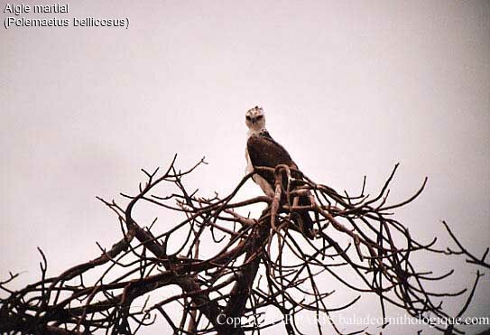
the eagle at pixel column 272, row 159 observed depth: 119 in
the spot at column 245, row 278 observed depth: 77 in
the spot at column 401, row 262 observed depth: 69 in
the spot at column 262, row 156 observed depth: 120 in
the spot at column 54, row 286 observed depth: 71 in
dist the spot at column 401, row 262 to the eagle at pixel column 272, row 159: 53 in
